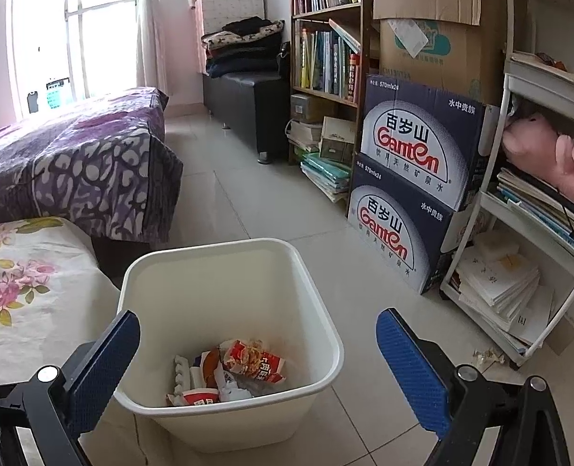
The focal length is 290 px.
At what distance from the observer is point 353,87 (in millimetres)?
774

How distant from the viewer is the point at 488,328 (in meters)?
0.527

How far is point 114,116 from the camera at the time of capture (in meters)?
0.712

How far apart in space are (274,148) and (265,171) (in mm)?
118

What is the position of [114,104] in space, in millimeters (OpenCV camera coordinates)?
(-677, -517, 936)

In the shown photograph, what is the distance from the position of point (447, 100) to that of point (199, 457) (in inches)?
31.27

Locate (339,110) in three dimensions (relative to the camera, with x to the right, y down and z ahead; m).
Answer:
(0.227, -0.512, 1.139)

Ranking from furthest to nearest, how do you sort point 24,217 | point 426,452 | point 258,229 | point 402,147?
point 258,229 > point 402,147 > point 24,217 > point 426,452

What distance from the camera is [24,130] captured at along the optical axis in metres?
0.817

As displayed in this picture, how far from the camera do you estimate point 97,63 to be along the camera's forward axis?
181.8 cm

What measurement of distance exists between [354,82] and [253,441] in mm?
885

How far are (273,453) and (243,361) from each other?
172 mm

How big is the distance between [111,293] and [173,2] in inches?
99.12

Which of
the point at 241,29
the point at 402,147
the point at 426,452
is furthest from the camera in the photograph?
the point at 241,29

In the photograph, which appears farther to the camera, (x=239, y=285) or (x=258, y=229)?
(x=258, y=229)

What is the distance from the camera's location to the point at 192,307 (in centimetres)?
41.2

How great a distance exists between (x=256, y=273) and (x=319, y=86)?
88.3 cm

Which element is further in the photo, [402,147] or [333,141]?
[333,141]

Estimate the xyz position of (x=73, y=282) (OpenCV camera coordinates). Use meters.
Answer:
(-0.279, 0.066, 0.306)

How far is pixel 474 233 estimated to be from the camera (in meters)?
0.634

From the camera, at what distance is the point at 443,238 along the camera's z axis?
1.910ft

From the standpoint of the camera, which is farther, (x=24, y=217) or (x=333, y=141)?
(x=333, y=141)

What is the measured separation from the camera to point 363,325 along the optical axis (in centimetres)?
60.6
